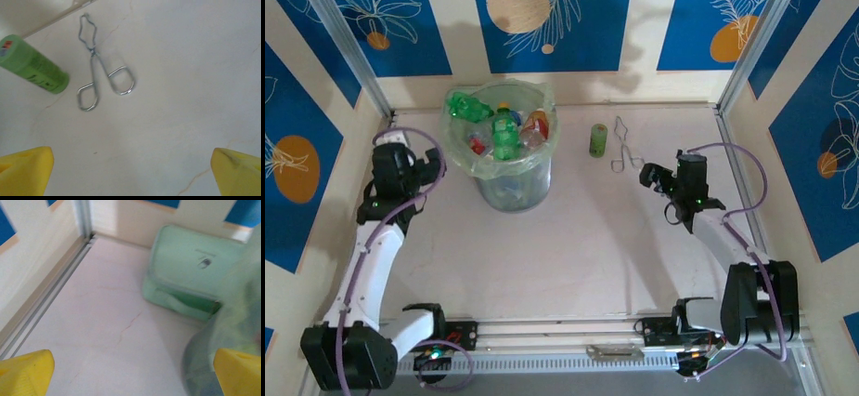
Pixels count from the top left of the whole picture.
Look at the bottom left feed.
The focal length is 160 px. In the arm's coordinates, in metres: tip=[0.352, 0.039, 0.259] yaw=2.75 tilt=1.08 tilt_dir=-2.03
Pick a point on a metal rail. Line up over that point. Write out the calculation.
Metal rail: at (49, 298)
Going straight down, the gripper lands at: (115, 395)
Gap right in the image ≈ -0.170 m
Gap up in the image ≈ 0.197 m
Image right, in the arm's axes = (cos(yaw), sin(yaw)) = (cos(2.75), sin(2.75)) = (-0.924, 0.382)
Image up, in the arm's axes = (-sin(yaw), cos(yaw)) = (-0.382, -0.924)
Move = gap right × image right + gap up × image up = -0.170 × (-0.924, 0.382) + 0.197 × (-0.382, -0.924) = (0.082, -0.247) m
Target = tip + move = (0.352, 0.039) + (0.082, -0.247) = (0.434, -0.208) m
Distance to move = √(0.082² + (-0.247)²) = 0.260 m
Lined up to begin with (within 0.02 m)? 0.260 ≥ 0.02, so no
